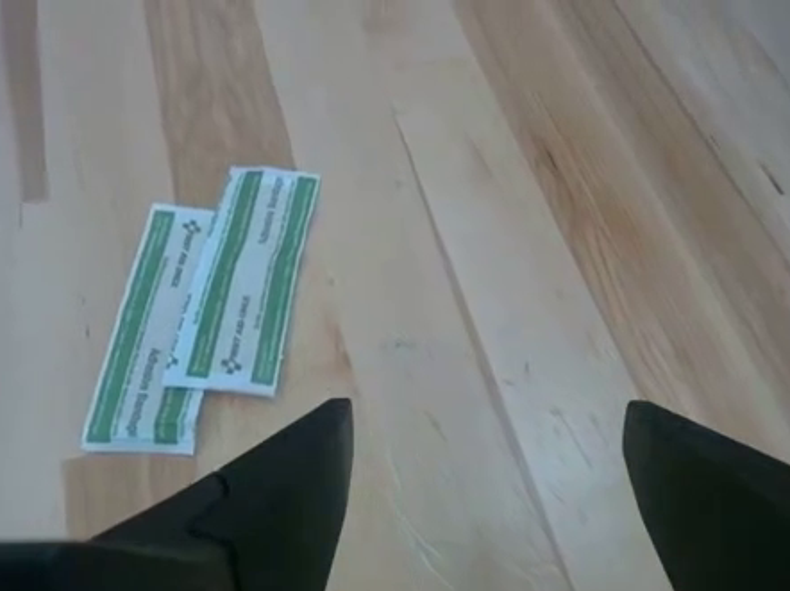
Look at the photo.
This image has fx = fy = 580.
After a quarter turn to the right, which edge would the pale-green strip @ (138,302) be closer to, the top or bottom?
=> top
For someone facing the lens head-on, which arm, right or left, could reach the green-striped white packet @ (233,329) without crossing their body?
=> right
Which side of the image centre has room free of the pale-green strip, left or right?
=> right
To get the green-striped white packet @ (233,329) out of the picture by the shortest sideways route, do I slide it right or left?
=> left
